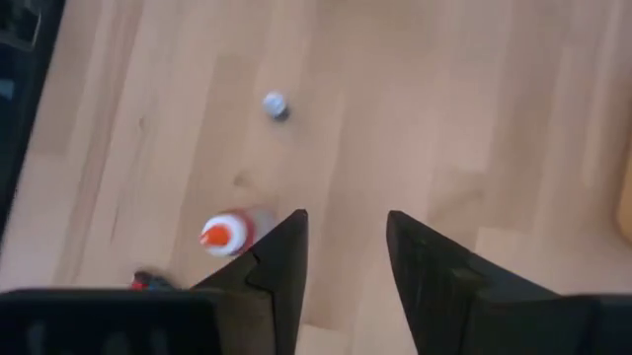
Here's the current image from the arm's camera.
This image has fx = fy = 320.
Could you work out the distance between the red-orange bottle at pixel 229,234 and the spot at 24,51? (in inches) 12.4 inches
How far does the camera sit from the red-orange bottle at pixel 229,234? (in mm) 218 millimeters
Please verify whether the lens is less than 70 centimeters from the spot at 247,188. yes
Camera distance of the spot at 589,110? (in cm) 29.3 centimeters
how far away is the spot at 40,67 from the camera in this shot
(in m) 0.342 meters
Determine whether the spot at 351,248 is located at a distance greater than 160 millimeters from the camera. yes
